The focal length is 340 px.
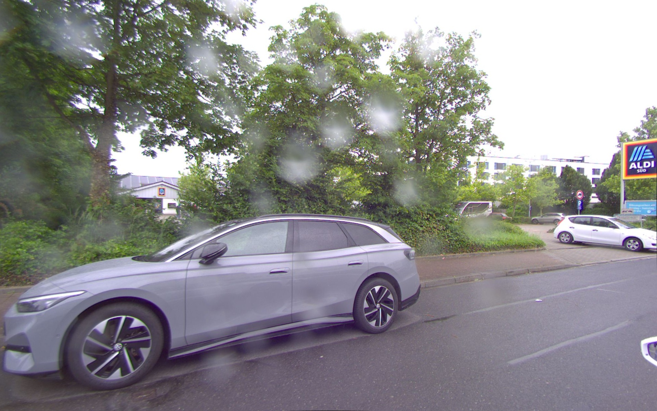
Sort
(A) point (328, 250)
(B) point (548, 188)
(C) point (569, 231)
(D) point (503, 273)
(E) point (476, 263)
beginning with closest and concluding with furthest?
(A) point (328, 250)
(D) point (503, 273)
(E) point (476, 263)
(C) point (569, 231)
(B) point (548, 188)

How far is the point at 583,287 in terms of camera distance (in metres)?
7.11

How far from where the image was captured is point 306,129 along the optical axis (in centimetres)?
958

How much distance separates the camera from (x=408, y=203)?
10761 millimetres

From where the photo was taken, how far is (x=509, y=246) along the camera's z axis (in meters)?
13.3

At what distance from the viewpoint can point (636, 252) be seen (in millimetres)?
13527

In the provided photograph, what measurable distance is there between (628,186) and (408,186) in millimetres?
30696

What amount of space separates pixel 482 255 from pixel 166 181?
62492 mm

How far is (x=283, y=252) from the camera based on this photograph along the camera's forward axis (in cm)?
391

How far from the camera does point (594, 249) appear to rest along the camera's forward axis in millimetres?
13990

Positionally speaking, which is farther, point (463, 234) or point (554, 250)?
point (554, 250)

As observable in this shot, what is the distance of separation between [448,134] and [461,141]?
1519mm

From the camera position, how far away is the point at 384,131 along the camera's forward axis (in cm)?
952

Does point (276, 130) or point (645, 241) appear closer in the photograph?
point (276, 130)

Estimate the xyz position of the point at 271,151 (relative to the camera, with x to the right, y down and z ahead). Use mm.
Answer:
(-1665, -1516, 9468)

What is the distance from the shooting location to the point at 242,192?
833 cm

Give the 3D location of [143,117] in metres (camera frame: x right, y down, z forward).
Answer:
(-5.52, -2.54, 9.91)

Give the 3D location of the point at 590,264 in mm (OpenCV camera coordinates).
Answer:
(7985, 1672, 10385)

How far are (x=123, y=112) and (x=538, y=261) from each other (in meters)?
13.5

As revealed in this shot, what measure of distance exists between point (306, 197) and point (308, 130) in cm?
196

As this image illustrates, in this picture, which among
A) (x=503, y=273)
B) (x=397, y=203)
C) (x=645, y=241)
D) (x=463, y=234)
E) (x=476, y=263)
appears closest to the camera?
(x=503, y=273)

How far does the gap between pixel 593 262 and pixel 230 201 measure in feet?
37.3

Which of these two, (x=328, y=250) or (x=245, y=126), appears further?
(x=245, y=126)
